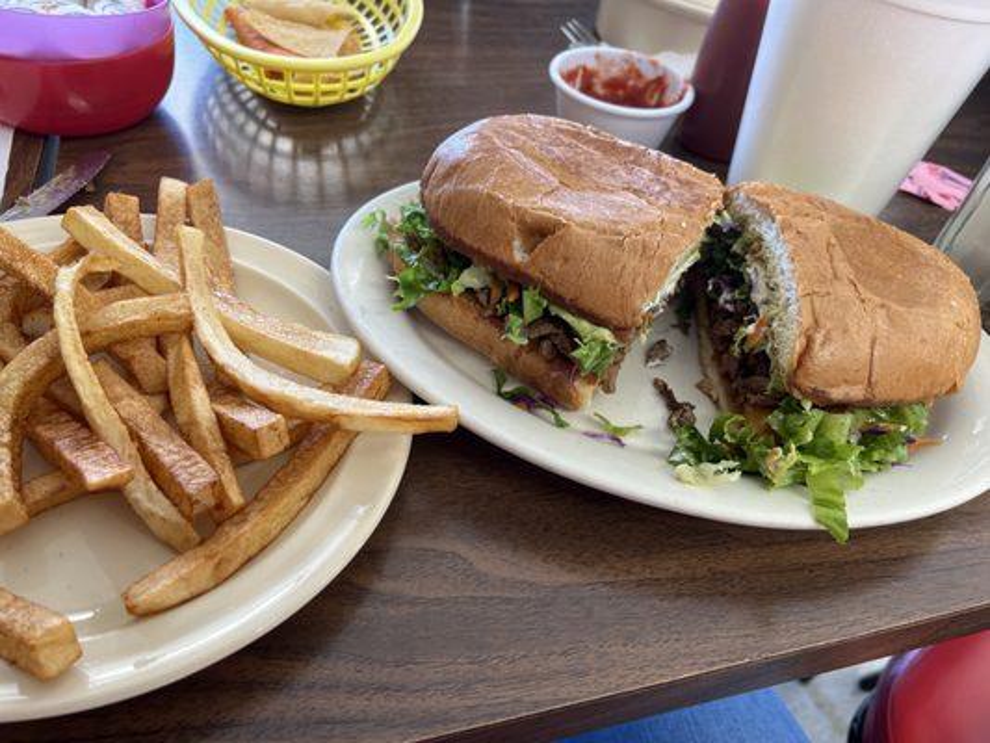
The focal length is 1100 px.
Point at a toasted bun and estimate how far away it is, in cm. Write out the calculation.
Position in the image: (571, 212)
Endpoints: (426, 171), (697, 246)
Size in the image = sqrt((697 - 426)^2 + (246 - 171)^2) = 281 px
Actual size: about 9.5 cm
Distance from the camera = focal length * actual size / size in the image = 1100 * 9.5 / 281 = 37.2 cm
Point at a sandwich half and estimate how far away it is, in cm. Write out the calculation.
Position in the image: (821, 344)
Endpoints: (814, 515), (844, 207)
Size in the image = sqrt((844 - 814)^2 + (515 - 207)^2) = 309 px
Actual size: about 10.4 cm
Distance from the camera = focal length * actual size / size in the image = 1100 * 10.4 / 309 = 37.0 cm
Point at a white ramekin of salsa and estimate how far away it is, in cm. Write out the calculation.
Position in the image: (619, 91)
Endpoints: (550, 73), (686, 110)
Size in the image = sqrt((686 - 550)^2 + (110 - 73)^2) = 141 px
Actual size: about 6.1 cm
Distance from the camera = focal length * actual size / size in the image = 1100 * 6.1 / 141 = 47.6 cm
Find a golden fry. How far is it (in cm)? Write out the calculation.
Position in the image: (233, 311)
Endpoints: (62, 221), (348, 374)
Size in the image = sqrt((348 - 62)^2 + (374 - 221)^2) = 324 px
Actual size: about 9.5 cm
Distance from the camera = focal length * actual size / size in the image = 1100 * 9.5 / 324 = 32.3 cm
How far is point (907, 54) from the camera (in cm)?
39.9
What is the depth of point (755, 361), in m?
0.394
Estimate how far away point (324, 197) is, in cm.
44.3
